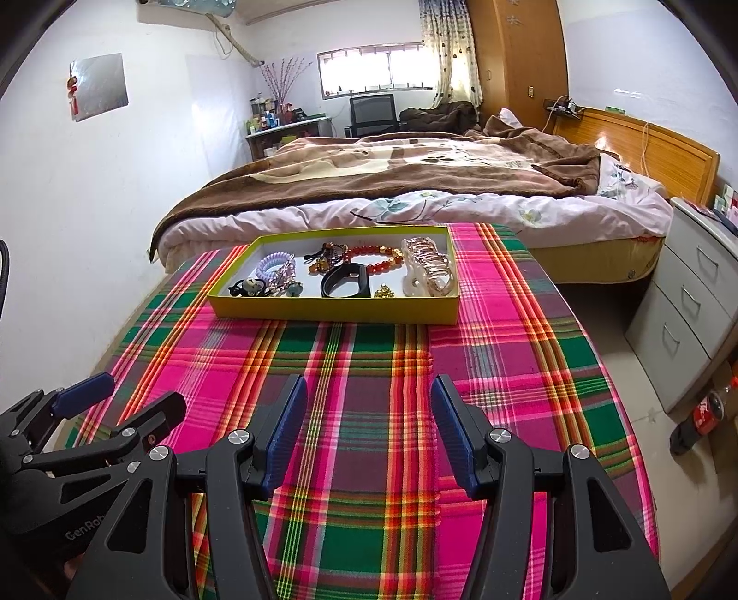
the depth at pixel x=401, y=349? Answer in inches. Roughly 9.7 in.
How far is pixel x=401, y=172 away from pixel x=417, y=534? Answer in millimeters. That's roughly 960 mm.
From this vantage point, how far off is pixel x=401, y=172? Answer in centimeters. The depth is 87.6 cm.
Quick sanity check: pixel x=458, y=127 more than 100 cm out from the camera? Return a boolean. True
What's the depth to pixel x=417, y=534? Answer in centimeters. 12.9 cm from the camera.
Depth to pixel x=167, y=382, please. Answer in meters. Approximately 0.241 m.
